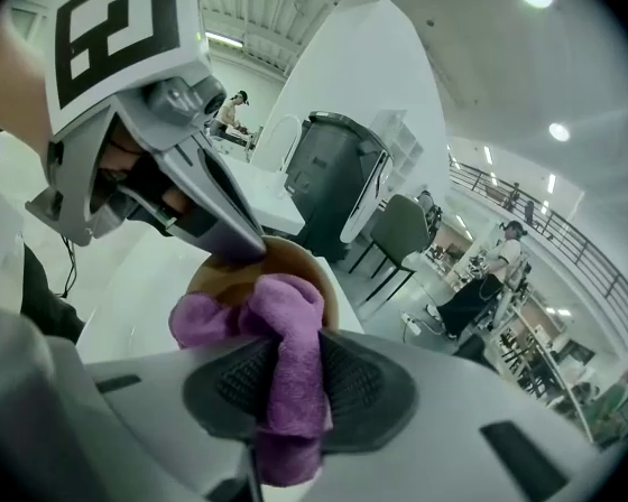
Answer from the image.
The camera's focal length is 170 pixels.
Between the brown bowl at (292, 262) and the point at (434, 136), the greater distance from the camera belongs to the point at (434, 136).
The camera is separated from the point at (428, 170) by 259.1 cm.
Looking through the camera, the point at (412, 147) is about 211.0 cm away.
